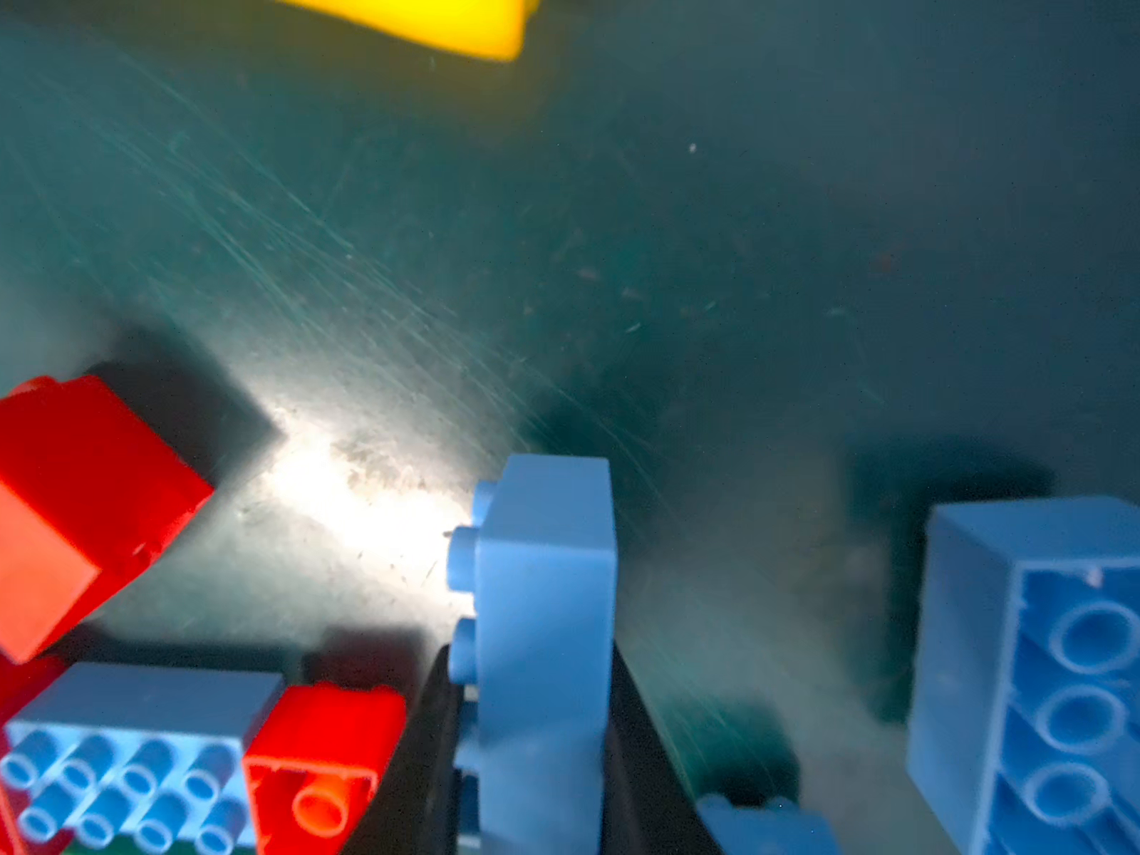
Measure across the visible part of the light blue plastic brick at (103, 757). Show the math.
Real size ≈ 5.8 cm
Endpoints: (10, 752), (240, 765)
Apparent size = √((240 − 10)² + (765 − 752)²) = 230 px
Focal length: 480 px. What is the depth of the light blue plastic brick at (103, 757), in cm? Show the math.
Distance = focal length × real size ÷ apparent size = 480 × 5.8 ÷ 230 = 12.1 cm
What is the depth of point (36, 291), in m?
0.110
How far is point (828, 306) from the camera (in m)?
0.093
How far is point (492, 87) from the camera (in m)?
0.090
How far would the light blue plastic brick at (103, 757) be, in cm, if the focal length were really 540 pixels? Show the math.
Distance = focal length × real size ÷ apparent size = 540 × 5.8 ÷ 230 = 13.6 cm
